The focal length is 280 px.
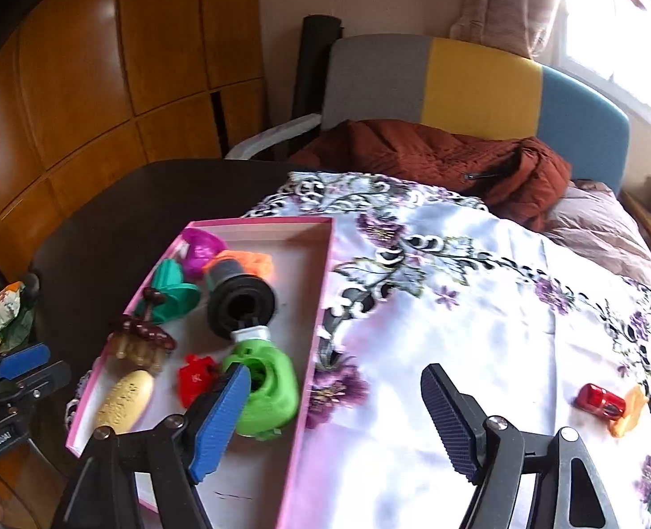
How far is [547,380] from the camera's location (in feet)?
0.553

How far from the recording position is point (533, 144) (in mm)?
506

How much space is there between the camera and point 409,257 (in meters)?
0.289

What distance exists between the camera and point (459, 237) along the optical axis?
31.3 cm

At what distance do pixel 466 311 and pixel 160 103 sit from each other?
3.773 ft

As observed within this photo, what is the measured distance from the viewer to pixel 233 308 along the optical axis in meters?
0.201

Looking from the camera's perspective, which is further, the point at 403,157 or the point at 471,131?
the point at 471,131

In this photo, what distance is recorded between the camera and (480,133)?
2.241 ft

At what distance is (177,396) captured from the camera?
6.91 inches

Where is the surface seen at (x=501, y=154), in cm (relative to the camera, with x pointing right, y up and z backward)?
(42.5, 28.2, -53.3)

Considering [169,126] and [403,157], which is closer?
[403,157]

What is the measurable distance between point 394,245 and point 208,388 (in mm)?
241

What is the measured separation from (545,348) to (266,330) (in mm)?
260

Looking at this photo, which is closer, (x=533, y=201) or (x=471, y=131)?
(x=533, y=201)

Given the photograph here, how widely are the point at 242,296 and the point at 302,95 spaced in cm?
107.7

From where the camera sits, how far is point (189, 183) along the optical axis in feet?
1.639

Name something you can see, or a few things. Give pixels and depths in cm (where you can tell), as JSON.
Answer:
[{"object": "cloth-covered desk", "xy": [448, 293], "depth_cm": 24.6}, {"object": "red toy car", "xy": [600, 399]}]

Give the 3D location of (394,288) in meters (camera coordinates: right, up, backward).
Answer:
(0.066, -0.022, -0.254)
